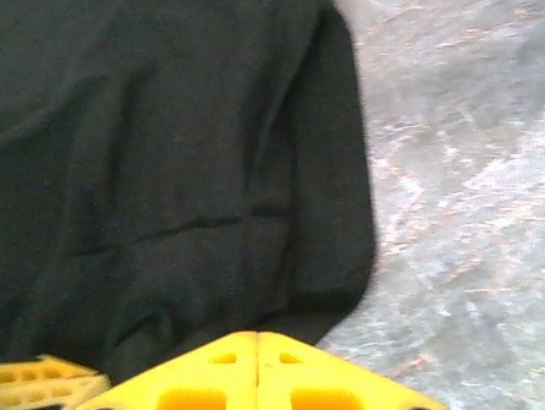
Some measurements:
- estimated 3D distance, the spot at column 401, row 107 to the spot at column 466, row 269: 9 centimeters
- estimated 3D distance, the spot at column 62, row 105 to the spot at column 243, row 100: 14 centimeters
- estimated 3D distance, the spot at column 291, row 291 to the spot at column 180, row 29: 19 centimeters
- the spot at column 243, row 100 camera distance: 29 centimeters
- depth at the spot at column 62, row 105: 34 centimeters
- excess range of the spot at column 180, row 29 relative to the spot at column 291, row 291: 6 centimeters
